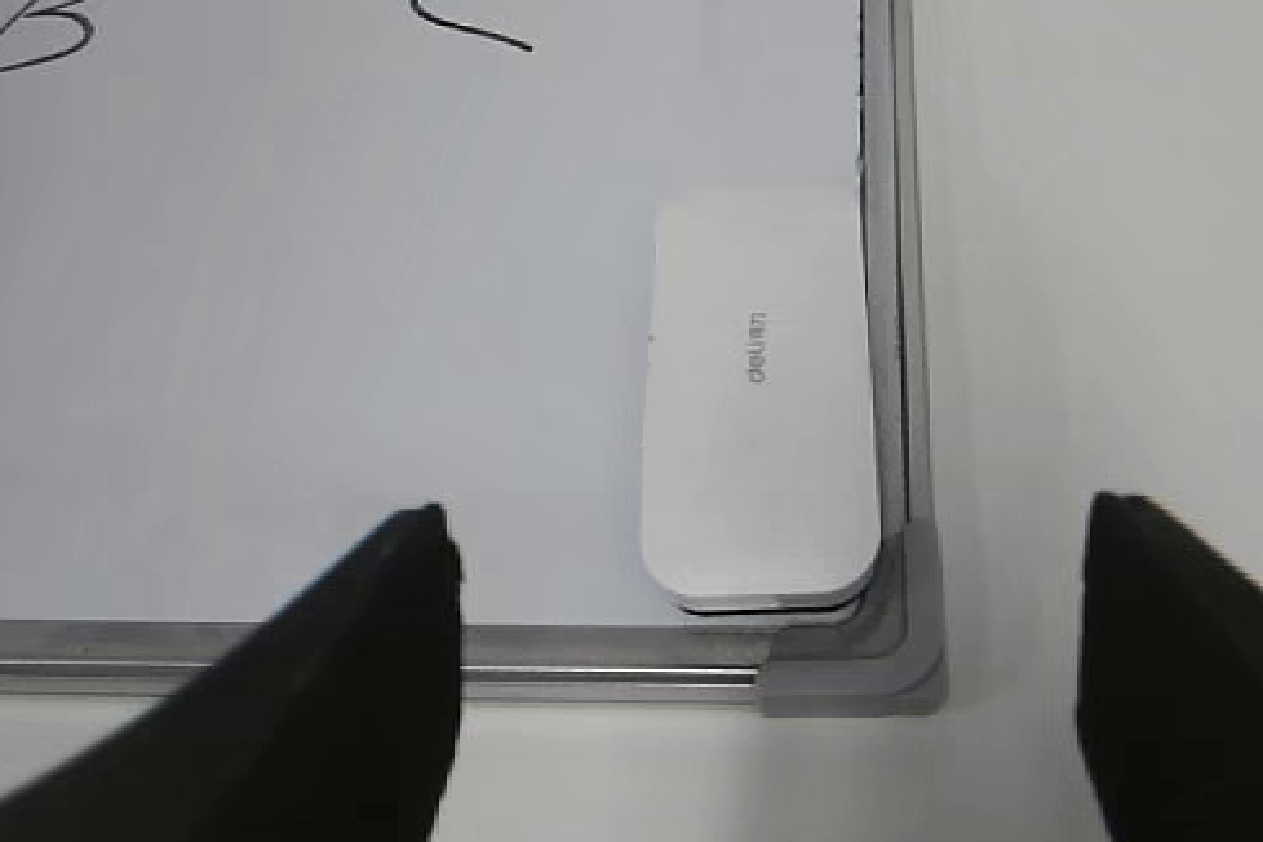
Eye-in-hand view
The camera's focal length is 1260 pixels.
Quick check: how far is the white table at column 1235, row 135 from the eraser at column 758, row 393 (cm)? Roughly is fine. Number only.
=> 20
